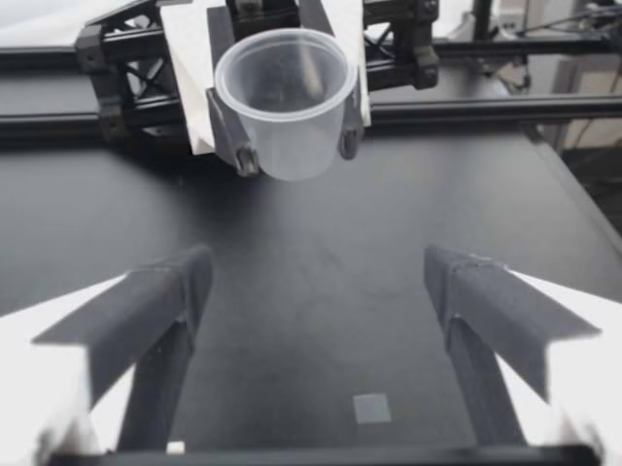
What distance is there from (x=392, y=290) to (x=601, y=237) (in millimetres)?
170

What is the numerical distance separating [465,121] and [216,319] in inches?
13.10

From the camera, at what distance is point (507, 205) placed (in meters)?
0.489

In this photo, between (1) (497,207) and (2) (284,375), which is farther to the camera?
(1) (497,207)

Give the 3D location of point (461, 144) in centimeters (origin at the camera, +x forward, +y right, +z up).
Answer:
(56.6, 11.9, 7.8)

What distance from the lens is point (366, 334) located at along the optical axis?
38.1 cm

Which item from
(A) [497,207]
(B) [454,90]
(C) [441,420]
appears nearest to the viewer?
(C) [441,420]

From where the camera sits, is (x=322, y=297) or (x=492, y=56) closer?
(x=322, y=297)

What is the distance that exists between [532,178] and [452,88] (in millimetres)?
179

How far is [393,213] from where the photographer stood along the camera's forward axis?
481 mm

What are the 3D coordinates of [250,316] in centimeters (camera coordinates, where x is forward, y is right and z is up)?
(39.3, -5.1, -5.5)

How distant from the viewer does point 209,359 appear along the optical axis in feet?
1.197

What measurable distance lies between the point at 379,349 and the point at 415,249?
0.326ft

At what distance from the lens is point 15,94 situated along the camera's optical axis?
25.12 inches

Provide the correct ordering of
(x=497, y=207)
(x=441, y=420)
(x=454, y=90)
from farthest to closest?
(x=454, y=90) → (x=497, y=207) → (x=441, y=420)

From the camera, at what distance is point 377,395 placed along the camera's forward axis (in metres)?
0.344

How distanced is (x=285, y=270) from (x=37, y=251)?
7.06 inches

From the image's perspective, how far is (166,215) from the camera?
0.478 m

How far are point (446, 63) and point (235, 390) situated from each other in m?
0.500

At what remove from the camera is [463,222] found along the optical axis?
47.0cm

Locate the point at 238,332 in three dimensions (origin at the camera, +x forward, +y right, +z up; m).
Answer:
(0.382, -0.056, -0.063)

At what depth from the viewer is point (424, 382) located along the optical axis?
351 millimetres

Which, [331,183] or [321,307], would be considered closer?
[321,307]
